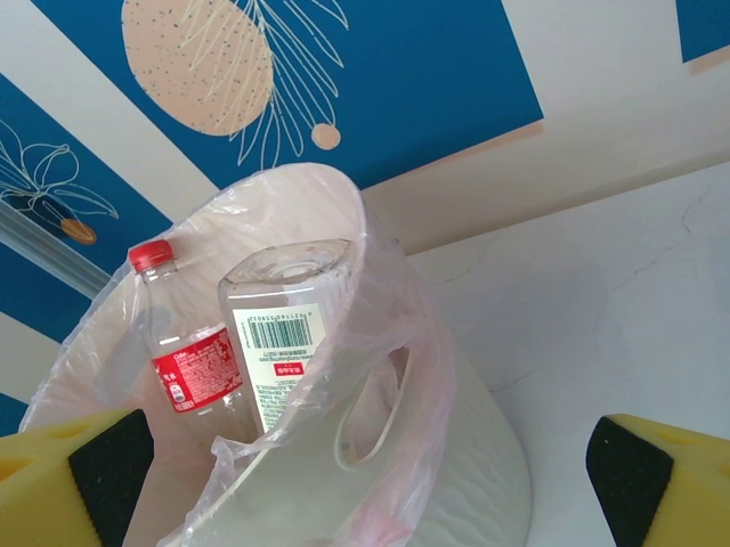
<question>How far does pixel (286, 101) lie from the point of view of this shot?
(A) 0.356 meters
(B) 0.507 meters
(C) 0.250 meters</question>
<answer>(B) 0.507 meters</answer>
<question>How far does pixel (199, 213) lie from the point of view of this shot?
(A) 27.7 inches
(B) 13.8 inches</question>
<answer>(B) 13.8 inches</answer>
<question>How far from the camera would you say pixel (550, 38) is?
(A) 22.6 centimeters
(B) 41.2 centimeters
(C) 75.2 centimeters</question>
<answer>(B) 41.2 centimeters</answer>
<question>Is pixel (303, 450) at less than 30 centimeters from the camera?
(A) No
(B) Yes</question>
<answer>(B) Yes</answer>
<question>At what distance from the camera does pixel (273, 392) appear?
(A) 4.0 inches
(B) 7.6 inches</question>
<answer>(B) 7.6 inches</answer>
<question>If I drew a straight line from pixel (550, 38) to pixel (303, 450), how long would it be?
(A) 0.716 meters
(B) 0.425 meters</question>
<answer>(B) 0.425 meters</answer>
